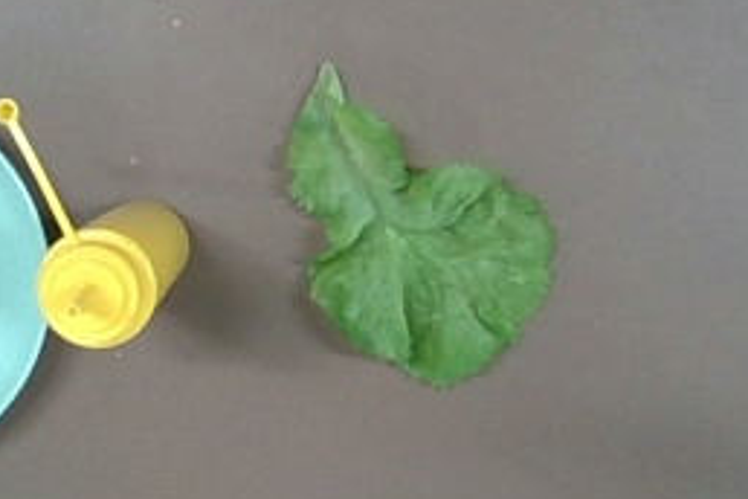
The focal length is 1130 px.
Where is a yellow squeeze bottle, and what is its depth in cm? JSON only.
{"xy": [102, 279], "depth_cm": 42.9}
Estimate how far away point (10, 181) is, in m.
0.553
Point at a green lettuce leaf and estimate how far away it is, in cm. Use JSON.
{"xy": [430, 274], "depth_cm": 56.9}
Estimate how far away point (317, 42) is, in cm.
57.3
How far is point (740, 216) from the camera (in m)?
0.582
